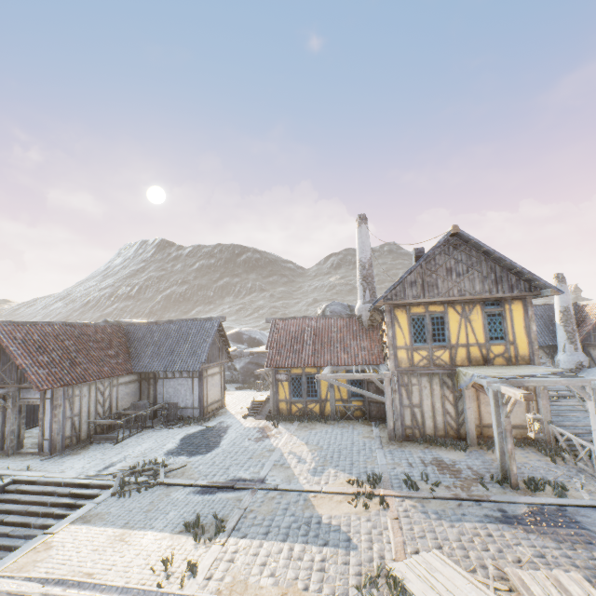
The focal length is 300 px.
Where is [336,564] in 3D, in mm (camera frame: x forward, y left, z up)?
(6270, -813, -5613)

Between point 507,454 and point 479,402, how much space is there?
3.72m

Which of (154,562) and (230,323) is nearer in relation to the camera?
(154,562)

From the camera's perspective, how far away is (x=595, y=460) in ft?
30.2

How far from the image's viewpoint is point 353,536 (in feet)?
23.2

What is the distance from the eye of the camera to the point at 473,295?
12.6 meters

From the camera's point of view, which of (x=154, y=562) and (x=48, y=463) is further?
(x=48, y=463)

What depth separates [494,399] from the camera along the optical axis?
375 inches

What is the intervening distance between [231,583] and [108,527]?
4246 millimetres

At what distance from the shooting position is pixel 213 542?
7164 mm

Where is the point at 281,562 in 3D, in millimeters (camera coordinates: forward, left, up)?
(6391, 349, -5682)

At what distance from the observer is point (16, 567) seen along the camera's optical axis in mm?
6664

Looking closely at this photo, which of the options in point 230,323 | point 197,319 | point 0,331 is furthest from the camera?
point 230,323

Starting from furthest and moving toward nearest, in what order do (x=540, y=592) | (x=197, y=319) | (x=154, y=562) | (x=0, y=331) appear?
(x=197, y=319), (x=0, y=331), (x=154, y=562), (x=540, y=592)

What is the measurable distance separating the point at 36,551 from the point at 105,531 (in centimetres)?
139

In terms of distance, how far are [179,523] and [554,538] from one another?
29.7 feet

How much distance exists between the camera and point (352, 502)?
8484mm

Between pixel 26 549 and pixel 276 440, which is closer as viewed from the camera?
pixel 26 549

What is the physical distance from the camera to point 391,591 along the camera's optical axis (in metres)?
5.38

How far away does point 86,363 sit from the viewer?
15.5 meters

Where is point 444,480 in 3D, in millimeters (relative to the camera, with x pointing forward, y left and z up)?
(9406, -4630, -5776)

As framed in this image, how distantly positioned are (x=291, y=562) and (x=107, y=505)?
6.21 metres

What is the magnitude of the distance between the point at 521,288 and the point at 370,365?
7.49 metres
